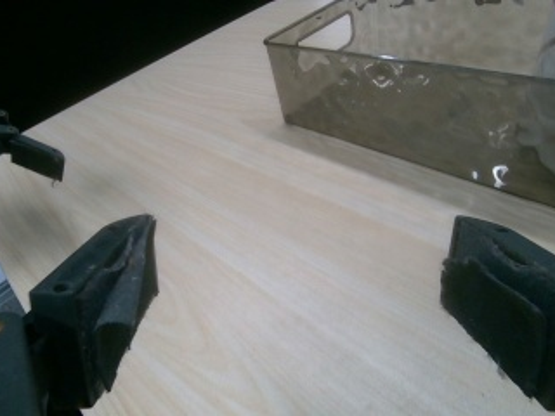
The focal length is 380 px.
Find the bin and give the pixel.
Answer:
column 453, row 99
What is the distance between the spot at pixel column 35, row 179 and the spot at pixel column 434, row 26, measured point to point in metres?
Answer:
Roughly 0.418 m
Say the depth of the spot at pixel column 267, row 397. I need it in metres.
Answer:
Roughly 0.174 m
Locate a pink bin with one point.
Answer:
Not in view
